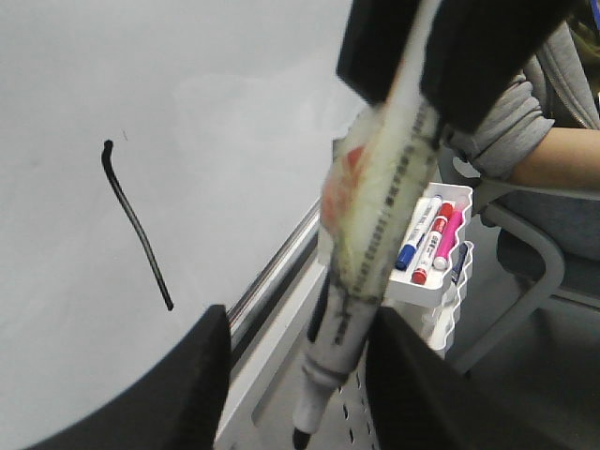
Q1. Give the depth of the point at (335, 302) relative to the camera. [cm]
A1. 10.7 centimetres.

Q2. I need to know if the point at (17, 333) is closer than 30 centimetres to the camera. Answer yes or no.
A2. Yes.

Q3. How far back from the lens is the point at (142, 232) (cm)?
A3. 21.4 centimetres.

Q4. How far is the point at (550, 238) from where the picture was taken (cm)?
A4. 78.3 centimetres.

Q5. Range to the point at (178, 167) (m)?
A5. 0.231 metres.

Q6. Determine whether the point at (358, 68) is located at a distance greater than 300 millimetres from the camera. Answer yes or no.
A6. No.

